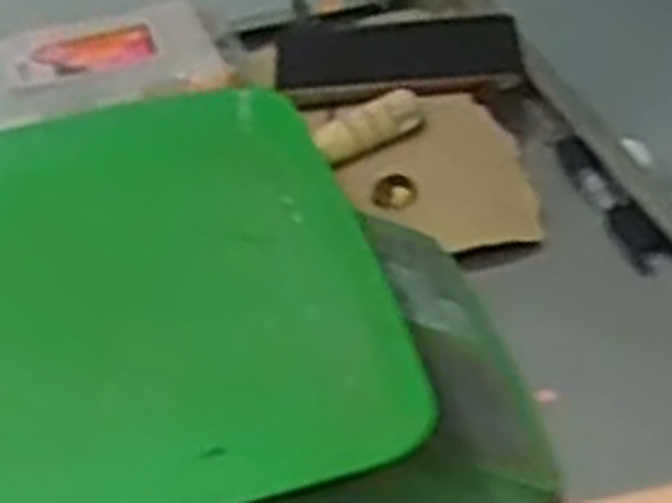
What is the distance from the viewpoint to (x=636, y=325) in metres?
0.74

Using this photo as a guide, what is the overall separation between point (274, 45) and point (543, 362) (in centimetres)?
33.6

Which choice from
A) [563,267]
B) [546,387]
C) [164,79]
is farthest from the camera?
[164,79]

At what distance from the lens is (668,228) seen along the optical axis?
2.515 ft

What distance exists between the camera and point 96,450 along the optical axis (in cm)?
54.9

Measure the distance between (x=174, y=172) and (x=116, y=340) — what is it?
0.389ft

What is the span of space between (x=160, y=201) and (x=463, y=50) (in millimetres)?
358

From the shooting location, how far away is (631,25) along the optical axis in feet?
4.60

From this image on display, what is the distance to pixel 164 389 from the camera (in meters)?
0.57

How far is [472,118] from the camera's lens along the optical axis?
87.4cm

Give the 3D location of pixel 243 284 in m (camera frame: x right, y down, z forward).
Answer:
(-0.040, 0.014, 0.615)

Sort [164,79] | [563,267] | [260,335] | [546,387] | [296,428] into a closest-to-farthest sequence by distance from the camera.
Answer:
[296,428]
[260,335]
[546,387]
[563,267]
[164,79]

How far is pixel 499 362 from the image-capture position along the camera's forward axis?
663 millimetres

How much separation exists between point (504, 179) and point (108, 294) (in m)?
0.30

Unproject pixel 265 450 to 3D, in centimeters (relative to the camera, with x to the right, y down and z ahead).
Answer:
(-2.6, 7.5, 52.6)

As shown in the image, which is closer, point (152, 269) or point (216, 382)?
point (216, 382)

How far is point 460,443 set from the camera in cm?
58.7

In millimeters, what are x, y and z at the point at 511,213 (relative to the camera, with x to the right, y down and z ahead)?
(104, -22, 829)

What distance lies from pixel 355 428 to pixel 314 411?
0.074 ft

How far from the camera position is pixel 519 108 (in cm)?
90.0

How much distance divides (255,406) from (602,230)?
318 millimetres

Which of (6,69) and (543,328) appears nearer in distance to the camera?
(543,328)

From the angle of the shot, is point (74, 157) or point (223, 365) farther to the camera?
point (74, 157)
